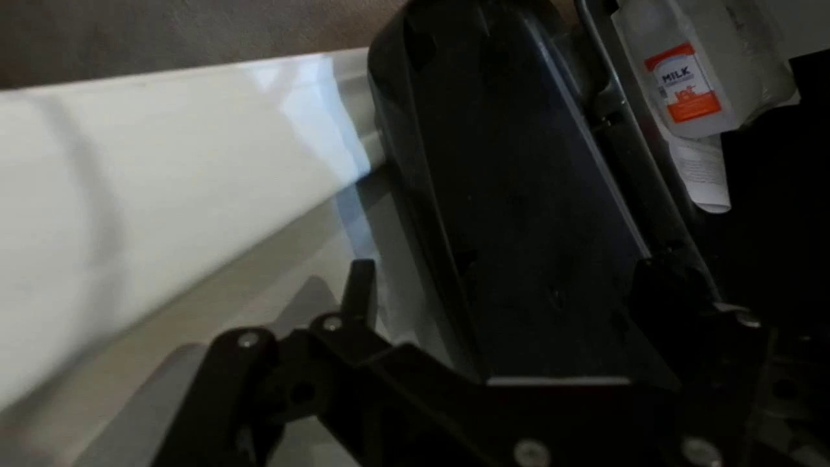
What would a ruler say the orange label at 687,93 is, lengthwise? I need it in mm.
I'd put the orange label at 687,93 at 100mm.
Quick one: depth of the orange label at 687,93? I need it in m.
I'd say 0.644m.
